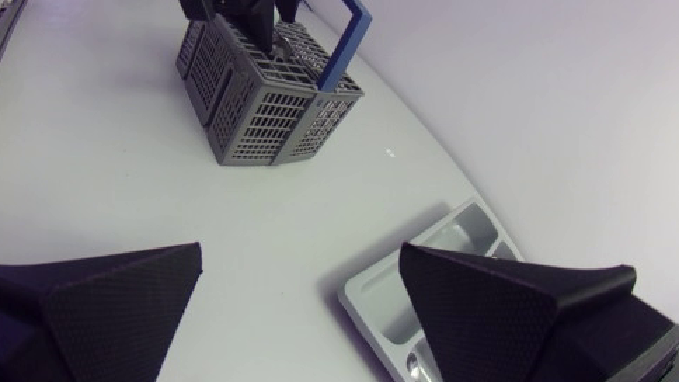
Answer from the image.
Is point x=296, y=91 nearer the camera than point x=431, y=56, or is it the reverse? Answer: Point x=296, y=91
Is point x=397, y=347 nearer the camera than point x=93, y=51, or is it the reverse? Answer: Point x=397, y=347
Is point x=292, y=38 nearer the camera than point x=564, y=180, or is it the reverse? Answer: Point x=292, y=38
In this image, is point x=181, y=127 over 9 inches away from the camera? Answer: Yes
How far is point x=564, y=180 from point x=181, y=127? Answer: 29.6 inches
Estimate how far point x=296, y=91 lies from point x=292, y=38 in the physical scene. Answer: 4.8 inches
